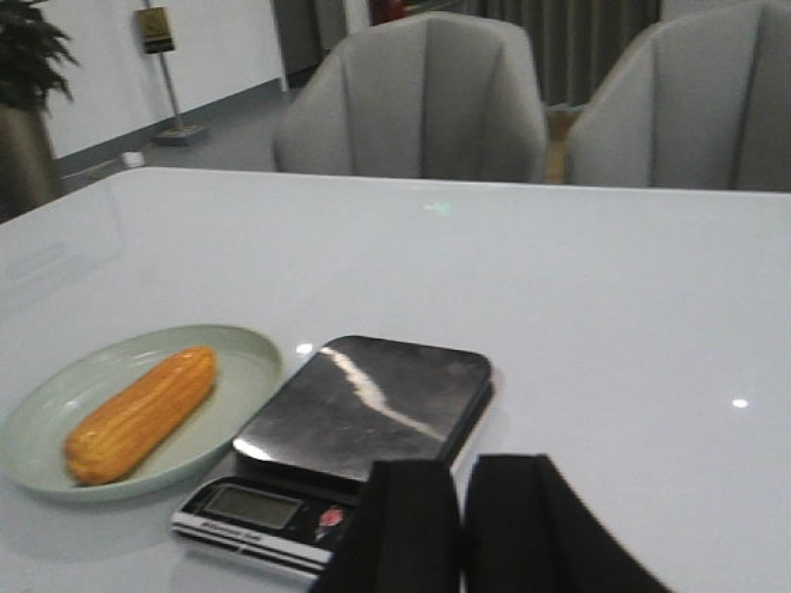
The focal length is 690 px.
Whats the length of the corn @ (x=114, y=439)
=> 12.8 centimetres
